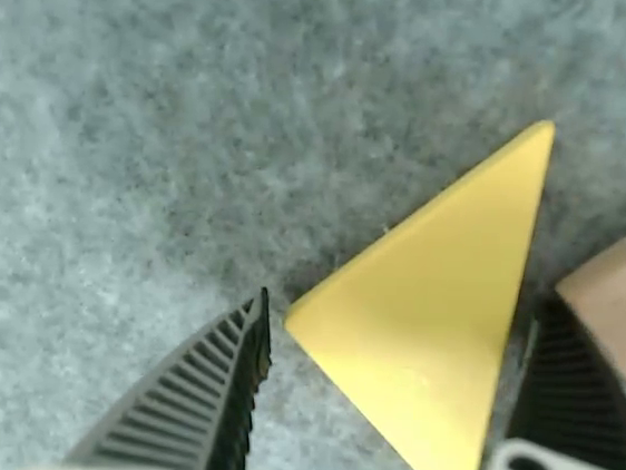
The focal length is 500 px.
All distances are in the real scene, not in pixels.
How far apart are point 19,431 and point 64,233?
7.5 cm

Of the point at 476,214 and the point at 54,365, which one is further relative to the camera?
the point at 54,365

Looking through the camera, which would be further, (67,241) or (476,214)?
(67,241)

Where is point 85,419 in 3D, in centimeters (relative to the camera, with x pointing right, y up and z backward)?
(-7.3, -5.9, -16.2)

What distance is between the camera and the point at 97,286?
14.9 cm

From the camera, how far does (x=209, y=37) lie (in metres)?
0.121

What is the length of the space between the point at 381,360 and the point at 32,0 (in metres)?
0.126

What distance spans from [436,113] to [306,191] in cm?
3.7

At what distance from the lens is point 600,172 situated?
0.121 meters

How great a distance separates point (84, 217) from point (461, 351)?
110mm

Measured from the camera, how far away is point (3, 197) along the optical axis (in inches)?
5.69

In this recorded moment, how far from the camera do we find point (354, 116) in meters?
0.123

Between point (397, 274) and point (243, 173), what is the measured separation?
0.048 meters

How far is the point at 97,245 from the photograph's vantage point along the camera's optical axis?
14.5cm

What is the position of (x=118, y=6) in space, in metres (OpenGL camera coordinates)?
(-0.046, 0.055, -0.122)

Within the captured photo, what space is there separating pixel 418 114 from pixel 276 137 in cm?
3.5

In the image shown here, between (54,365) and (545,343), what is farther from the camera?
(54,365)

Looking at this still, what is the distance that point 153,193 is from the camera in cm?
13.8

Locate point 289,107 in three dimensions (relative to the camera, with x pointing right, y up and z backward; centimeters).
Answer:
(-0.6, 3.1, -12.4)

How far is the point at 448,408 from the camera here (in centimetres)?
13.4

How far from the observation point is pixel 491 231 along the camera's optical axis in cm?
11.9
